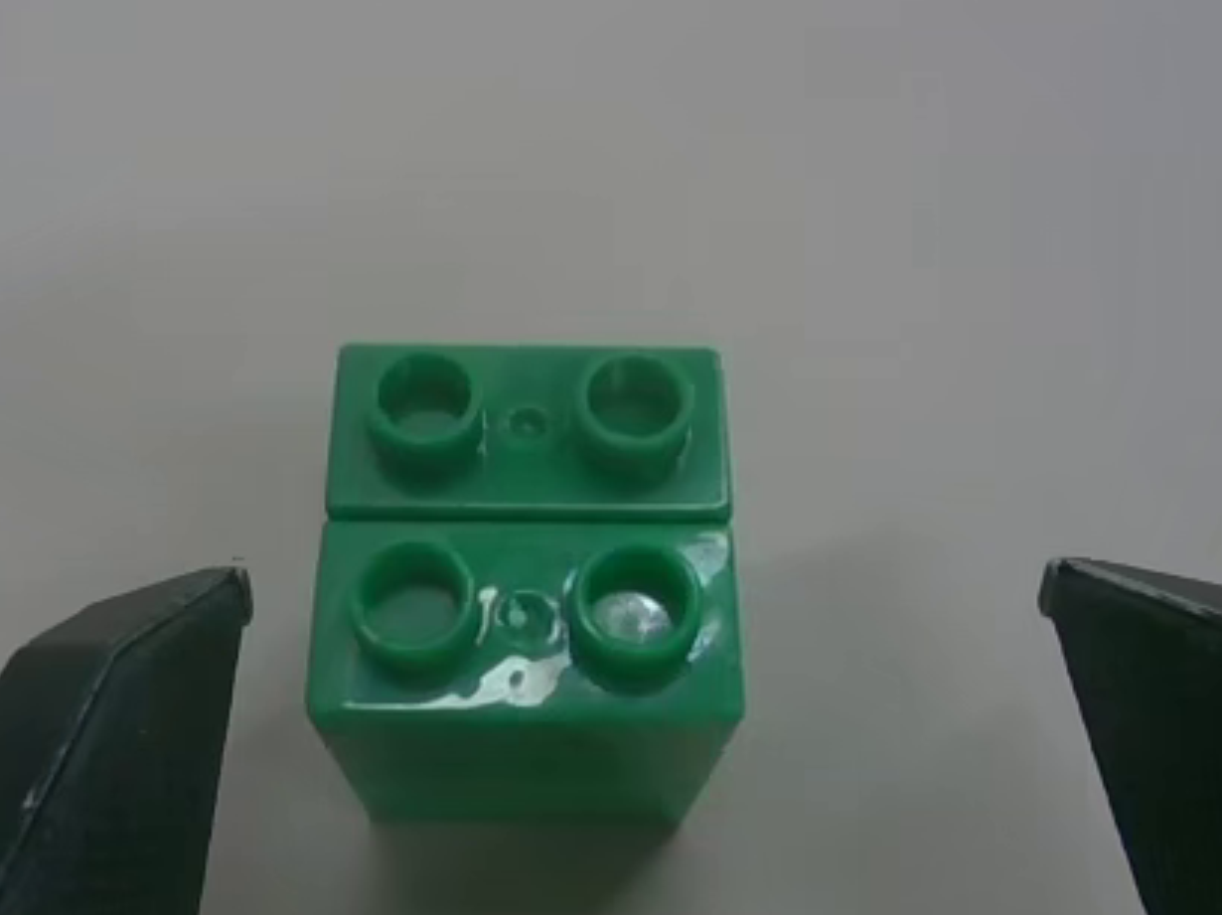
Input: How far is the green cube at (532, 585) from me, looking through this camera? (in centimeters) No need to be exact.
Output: 10 centimeters from the camera.
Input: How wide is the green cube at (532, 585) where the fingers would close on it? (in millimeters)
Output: Close to 34 millimeters.
